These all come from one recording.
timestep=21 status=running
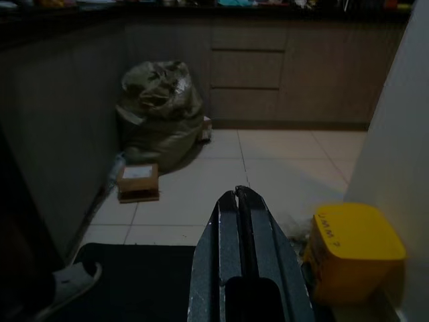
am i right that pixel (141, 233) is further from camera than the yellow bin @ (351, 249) yep
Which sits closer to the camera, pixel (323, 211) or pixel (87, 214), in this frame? pixel (323, 211)
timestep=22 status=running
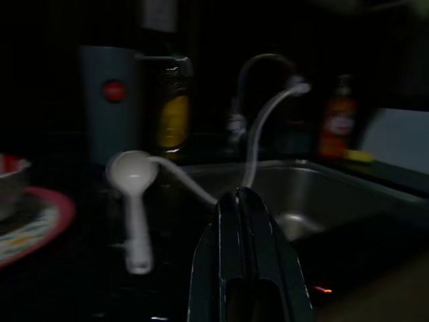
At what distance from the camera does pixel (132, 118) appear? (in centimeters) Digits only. 57
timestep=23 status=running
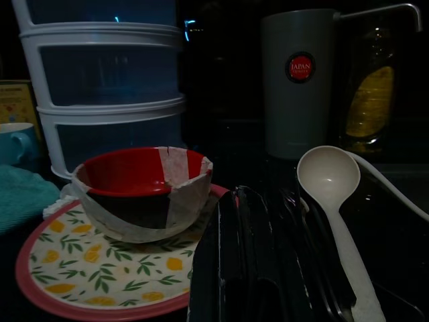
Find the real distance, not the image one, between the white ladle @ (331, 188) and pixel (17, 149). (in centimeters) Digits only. 45
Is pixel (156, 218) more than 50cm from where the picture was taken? nope
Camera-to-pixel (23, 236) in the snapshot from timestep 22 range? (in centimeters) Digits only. 28
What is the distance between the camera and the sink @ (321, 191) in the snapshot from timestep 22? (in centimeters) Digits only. 82
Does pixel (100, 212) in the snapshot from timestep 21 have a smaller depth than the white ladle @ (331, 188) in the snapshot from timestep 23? nope
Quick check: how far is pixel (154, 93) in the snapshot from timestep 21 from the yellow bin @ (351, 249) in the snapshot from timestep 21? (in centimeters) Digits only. 106
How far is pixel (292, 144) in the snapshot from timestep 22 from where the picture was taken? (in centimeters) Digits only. 93
